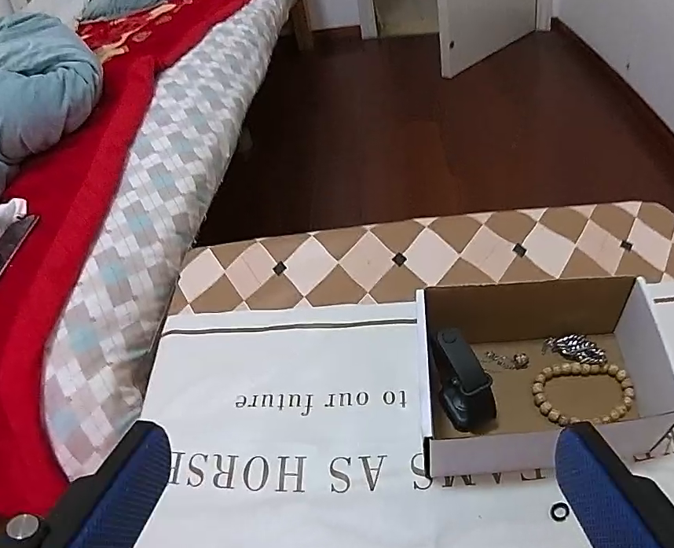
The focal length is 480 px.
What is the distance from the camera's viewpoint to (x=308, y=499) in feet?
1.067

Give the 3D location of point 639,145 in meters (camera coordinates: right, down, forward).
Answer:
(0.973, -0.426, 1.304)

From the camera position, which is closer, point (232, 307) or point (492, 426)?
point (492, 426)

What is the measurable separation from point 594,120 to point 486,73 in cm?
50.2

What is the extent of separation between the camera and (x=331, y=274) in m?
0.477

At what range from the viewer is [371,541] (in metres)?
0.296

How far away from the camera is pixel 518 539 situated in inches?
10.90

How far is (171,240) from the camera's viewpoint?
583mm

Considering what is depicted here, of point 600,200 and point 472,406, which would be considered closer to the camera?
point 472,406

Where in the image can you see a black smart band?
(459,381)

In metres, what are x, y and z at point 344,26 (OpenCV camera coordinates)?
(0.025, -1.204, 2.130)

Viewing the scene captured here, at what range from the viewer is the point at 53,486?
40.7 centimetres

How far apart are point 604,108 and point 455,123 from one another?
0.581 m

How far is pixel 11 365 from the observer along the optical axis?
391mm

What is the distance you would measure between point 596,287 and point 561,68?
177.9 cm

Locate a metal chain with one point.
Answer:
(577, 350)

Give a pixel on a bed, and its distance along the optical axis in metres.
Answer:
[169,130], 0.725 metres

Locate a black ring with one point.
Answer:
(559, 513)

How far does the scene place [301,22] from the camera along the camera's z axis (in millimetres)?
2042

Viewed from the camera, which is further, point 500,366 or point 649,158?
point 649,158

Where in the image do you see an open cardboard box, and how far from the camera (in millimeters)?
(657, 352), 290 millimeters

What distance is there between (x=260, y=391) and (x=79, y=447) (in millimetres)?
200

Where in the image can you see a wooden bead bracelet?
[585,393]
